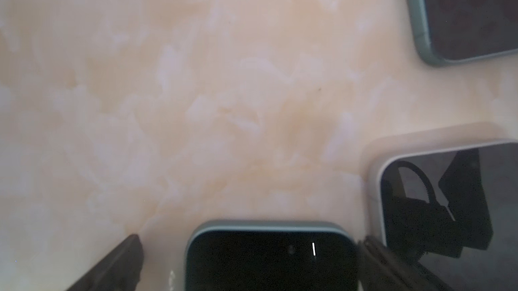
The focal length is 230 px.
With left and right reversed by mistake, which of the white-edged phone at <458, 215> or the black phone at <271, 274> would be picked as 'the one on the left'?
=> The white-edged phone
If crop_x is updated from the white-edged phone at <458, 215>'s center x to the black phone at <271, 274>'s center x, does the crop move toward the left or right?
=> Left
